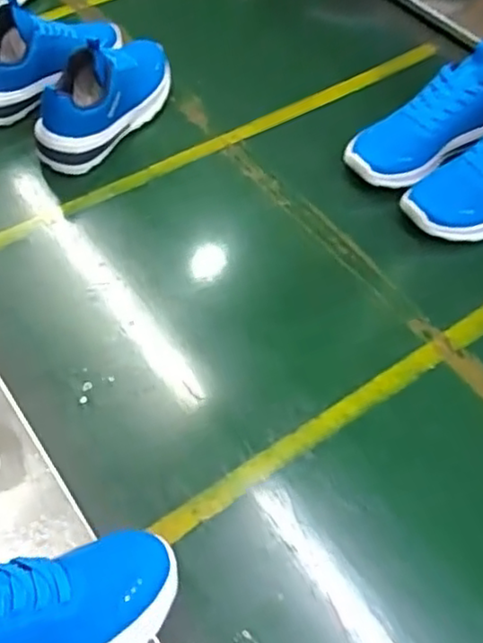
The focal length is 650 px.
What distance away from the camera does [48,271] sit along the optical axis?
26.05 inches

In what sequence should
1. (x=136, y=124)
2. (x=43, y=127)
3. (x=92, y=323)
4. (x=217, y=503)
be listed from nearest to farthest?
(x=217, y=503) → (x=92, y=323) → (x=43, y=127) → (x=136, y=124)

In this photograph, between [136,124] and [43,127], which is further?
[136,124]

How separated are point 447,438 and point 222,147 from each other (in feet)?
1.353

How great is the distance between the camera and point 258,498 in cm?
55.8

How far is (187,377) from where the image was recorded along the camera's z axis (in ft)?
1.999

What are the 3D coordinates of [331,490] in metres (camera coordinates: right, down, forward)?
(0.072, 0.142, 0.572)

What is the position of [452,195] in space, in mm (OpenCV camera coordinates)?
(214, -133, 717)

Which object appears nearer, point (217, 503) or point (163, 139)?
point (217, 503)

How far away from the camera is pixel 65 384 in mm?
596

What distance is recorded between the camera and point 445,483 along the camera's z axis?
59.4 cm

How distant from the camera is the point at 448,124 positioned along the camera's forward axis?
0.746 metres

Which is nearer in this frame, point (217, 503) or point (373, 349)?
point (217, 503)

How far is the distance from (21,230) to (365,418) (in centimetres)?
40.0

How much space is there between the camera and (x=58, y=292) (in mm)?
649

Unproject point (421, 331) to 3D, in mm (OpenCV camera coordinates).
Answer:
(171, 8, 674)

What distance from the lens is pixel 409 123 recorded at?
2.458ft

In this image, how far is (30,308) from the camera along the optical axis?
2.108ft

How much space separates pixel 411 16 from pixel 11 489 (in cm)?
83.8

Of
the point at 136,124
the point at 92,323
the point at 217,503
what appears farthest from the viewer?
the point at 136,124

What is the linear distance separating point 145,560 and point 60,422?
0.592 ft

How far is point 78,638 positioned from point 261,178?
0.523 m
